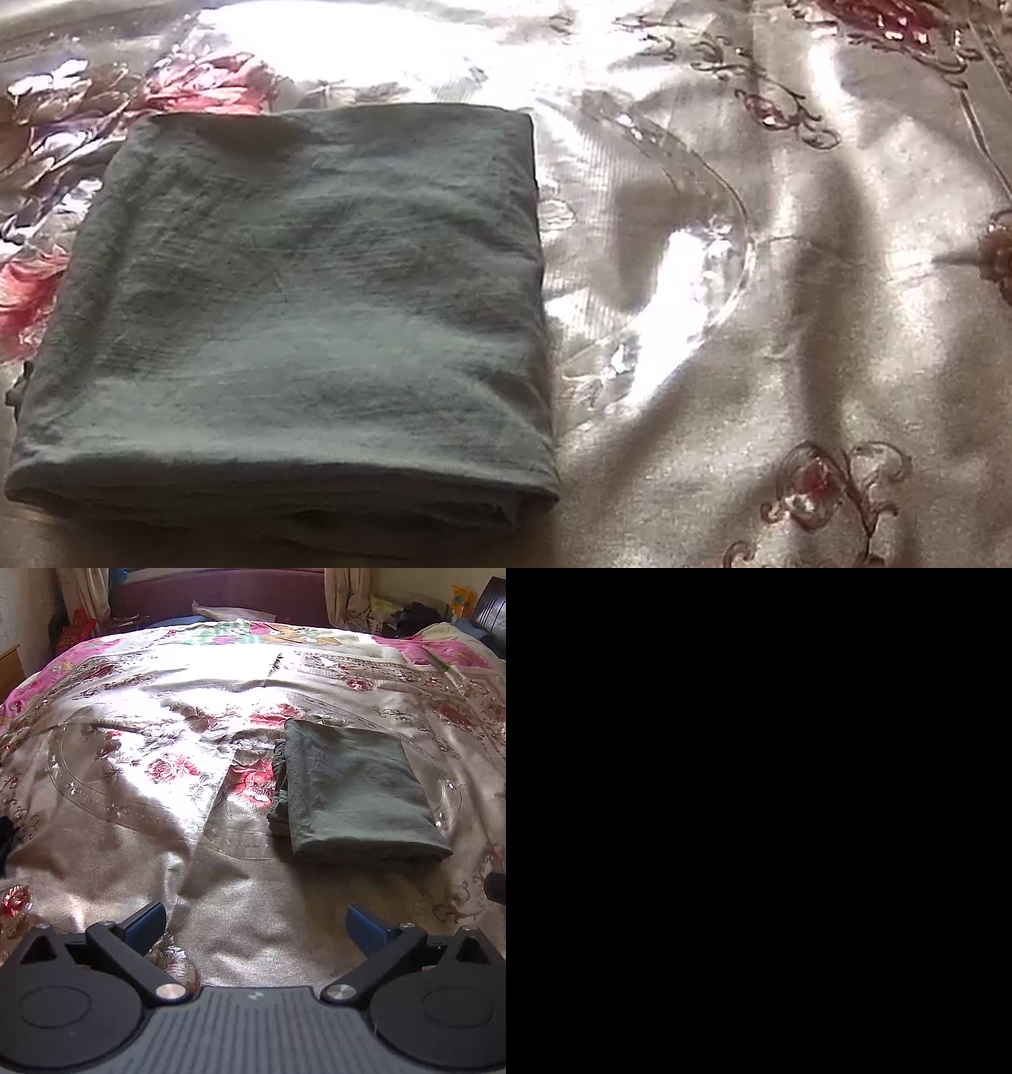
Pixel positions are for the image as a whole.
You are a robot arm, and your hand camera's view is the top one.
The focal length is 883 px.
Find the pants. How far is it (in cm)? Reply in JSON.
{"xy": [303, 311], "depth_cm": 34.4}
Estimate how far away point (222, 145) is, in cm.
38.7
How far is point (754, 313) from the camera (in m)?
0.36
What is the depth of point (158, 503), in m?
0.29
